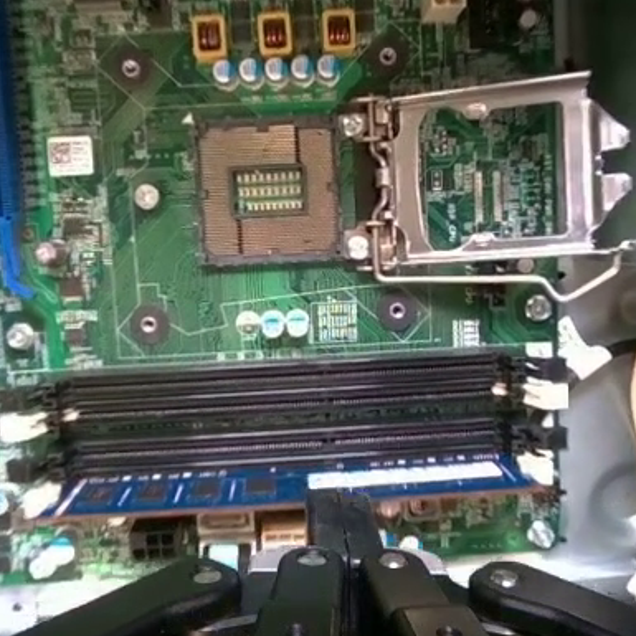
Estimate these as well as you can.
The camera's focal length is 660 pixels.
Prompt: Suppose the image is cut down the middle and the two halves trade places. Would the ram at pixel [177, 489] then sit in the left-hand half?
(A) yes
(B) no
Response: (B) no

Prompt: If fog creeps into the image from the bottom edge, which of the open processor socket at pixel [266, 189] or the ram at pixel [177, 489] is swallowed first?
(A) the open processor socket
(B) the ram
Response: (B) the ram

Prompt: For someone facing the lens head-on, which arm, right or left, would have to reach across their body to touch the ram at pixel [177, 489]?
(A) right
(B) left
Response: (B) left

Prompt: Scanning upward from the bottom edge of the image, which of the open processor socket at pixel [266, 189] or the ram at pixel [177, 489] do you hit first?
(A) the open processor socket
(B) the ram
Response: (B) the ram

